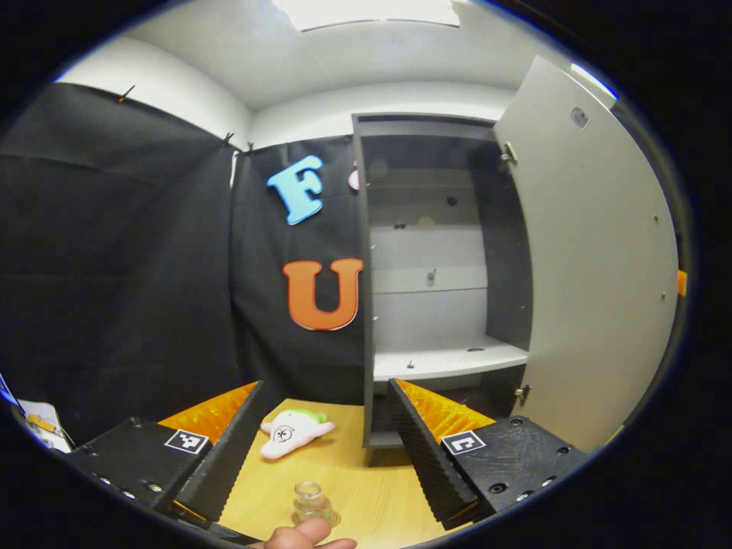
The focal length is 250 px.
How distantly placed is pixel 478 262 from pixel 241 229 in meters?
0.911

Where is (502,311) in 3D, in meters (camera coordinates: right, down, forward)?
(0.358, 0.106, 0.562)

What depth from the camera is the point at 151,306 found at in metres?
0.576

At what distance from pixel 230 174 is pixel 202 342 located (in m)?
0.845

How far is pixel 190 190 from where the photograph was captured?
2.377 feet

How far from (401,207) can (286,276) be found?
1.710 ft

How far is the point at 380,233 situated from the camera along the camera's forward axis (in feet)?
2.302

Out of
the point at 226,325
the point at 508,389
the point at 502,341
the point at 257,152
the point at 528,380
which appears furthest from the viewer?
the point at 257,152

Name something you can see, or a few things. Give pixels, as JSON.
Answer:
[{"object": "table", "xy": [374, 488]}, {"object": "clear bottle", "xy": [311, 502]}]

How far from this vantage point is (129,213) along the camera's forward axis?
0.499 metres

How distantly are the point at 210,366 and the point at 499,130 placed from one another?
1245 millimetres

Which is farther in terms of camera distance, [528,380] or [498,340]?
[498,340]

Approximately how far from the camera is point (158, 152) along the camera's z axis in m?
0.557

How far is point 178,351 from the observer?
634 millimetres

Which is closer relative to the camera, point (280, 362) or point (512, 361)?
point (512, 361)

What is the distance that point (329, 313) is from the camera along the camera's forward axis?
2.839 feet

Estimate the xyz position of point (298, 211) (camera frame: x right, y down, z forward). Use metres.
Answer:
(-0.274, -0.299, 0.953)

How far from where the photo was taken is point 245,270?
2.935 ft
